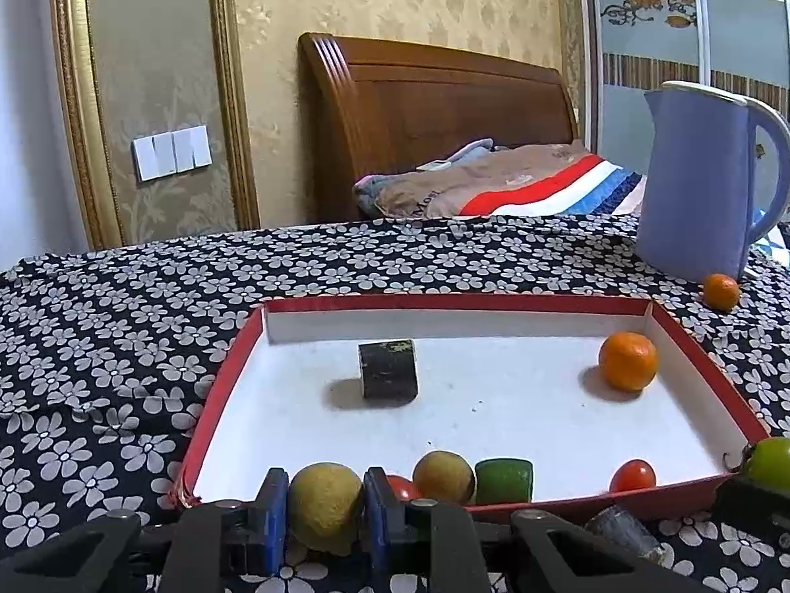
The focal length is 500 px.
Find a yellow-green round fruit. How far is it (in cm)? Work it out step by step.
Position in the image: (325, 505)
Endpoints: (320, 551), (327, 462)
Apparent size = sqrt((327 - 320)^2 + (551 - 462)^2) = 89 px
Physical size: about 2.6 cm
Depth = focal length * physical size / apparent size = 500 * 2.6 / 89 = 14.6 cm
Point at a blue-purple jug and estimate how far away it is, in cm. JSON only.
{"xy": [701, 181], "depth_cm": 41.1}
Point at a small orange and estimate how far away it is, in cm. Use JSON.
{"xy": [721, 291], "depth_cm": 38.5}
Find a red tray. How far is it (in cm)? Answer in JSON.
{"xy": [225, 378], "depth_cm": 29.1}
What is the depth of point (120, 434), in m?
0.30
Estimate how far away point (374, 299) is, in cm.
35.8
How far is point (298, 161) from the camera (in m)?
1.23
